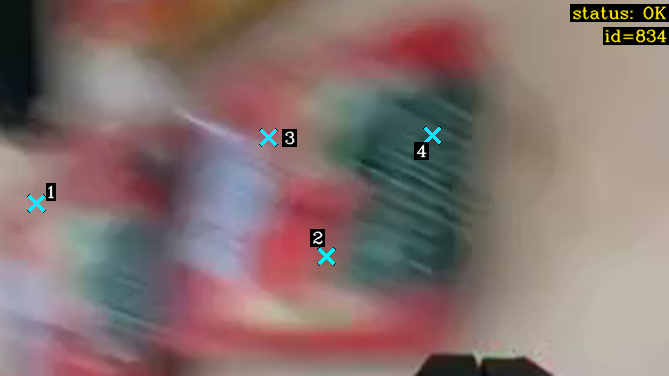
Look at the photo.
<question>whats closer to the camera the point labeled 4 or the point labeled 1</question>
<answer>the point labeled 4</answer>
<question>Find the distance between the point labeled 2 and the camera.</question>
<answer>about 15.9 cm</answer>
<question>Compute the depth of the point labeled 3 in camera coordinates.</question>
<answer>about 18.0 cm</answer>
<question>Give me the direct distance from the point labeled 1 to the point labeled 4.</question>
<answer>about 15.2 cm</answer>
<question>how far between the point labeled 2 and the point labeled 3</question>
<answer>about 3.4 cm</answer>
